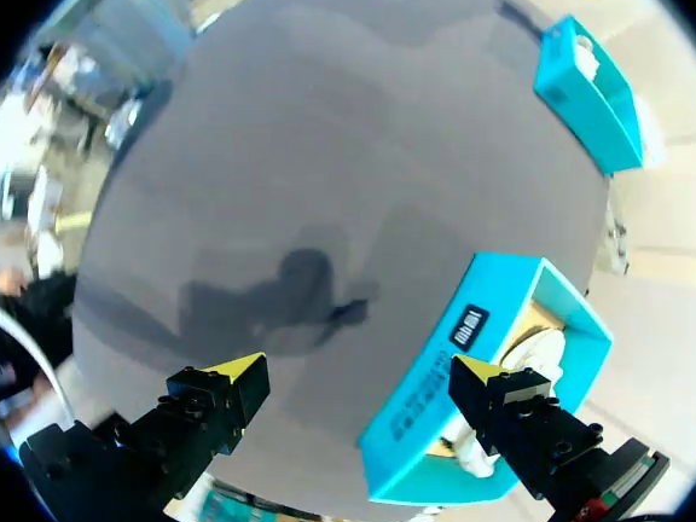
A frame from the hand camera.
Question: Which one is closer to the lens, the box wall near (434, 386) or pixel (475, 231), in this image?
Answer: the box wall near (434, 386)

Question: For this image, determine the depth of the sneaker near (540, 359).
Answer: It's roughly 304 mm from the lens.

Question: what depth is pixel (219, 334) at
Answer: The depth is 331 mm.

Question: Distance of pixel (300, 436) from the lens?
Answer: I'd say 353 mm.

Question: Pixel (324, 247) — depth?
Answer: Looks like 335 mm.

